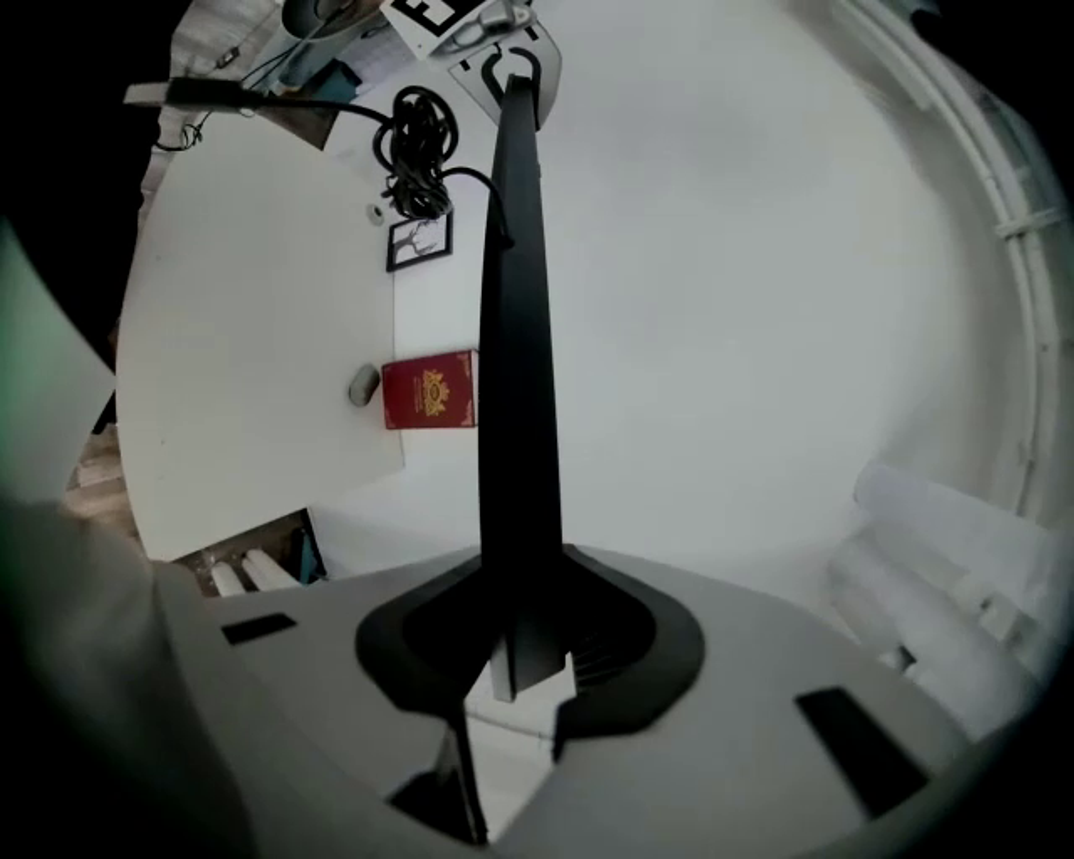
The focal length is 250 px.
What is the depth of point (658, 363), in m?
0.484
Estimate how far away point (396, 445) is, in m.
0.645
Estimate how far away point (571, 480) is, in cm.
56.1
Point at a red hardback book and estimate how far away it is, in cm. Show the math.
Pixel: (430, 391)
Opposite edges: (429, 355), (431, 426)
Apparent span = sqrt((431 - 429)^2 + (426 - 355)^2) = 71 px
Actual span: about 16.7 cm
Depth = focal length * actual span / apparent span = 250 * 16.7 / 71 = 58.8 cm
